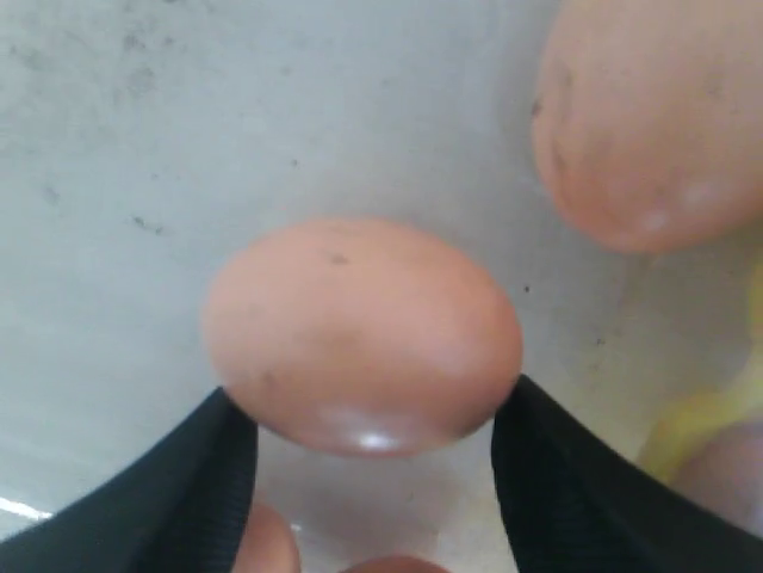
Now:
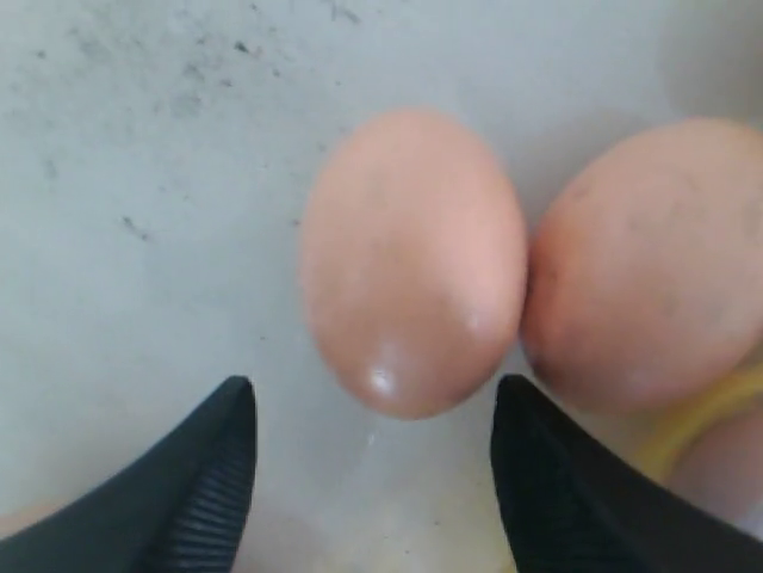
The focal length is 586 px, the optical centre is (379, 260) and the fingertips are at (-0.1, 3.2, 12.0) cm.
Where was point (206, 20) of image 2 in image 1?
out of view
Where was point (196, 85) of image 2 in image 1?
[142, 56]
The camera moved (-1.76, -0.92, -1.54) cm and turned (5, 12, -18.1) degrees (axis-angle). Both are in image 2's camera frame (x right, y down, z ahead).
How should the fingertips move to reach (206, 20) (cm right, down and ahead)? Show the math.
Same point in image 1: out of view, so can't triangulate
Depth by eye ≈ 11.9 cm
Right of the camera = (x − centre x) × depth / focal length = (206 − 379) × 11.9 / 586 = -3.5 cm
Down from the camera = (y − centre y) × depth / focal length = (20 − 260) × 11.9 / 586 = -4.9 cm
From the fingertips = (right, down, depth) − fingertips = (-3.5, -4.9, 11.9) − (-0.1, 3.2, 12.0) = (-3.4, -8.1, -0.1) cm
Between the fingers? no
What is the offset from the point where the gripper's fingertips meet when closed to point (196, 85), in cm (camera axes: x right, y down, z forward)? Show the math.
Same point in image 1: (142, 56)
Lens distortion: small
Without the rotation = (142, 56) rotated by (-5, -12, 18.1) degrees = (73, 7)
Shift in x = 73 − 196 = -123 px
Pixels from centre = 73 − 379 = -306 px
Depth = (focal length × move right − pixels from centre × move ahead) / shift = (586 × (-1.76) − (-306) × (-1.54)) / (-123) = (-1031.36 − 471.24) / (-123) = -1502.6 / (-123) = 12.2 cm
Right of the camera = (x − centre x) × depth / focal length = (196 − 379) × 12.2 / 586 = -3.8 cm
Down from the camera = (y − centre y) × depth / focal length = (85 − 260) × 12.2 / 586 = -3.6 cm
From the fingertips = (right, down, depth) − fingertips = (-3.8, -3.6, 12.2) − (-0.1, 3.2, 12.0) = (-3.7, -6.8, 0.2) cm
Between the fingers? no
